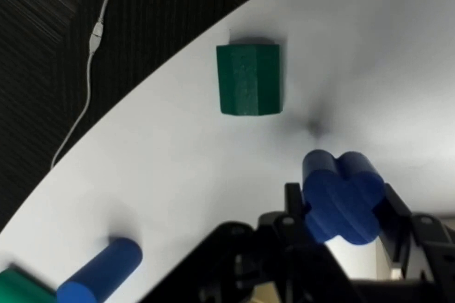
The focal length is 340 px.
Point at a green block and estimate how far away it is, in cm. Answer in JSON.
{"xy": [249, 80], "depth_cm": 18.4}
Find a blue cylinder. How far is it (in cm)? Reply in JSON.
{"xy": [100, 276], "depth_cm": 23.9}
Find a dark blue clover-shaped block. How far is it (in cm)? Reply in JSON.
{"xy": [341, 205], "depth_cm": 14.8}
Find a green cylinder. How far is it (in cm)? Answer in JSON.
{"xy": [22, 300], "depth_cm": 28.9}
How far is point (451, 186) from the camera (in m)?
0.231
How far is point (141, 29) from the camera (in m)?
0.912
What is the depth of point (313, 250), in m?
0.100
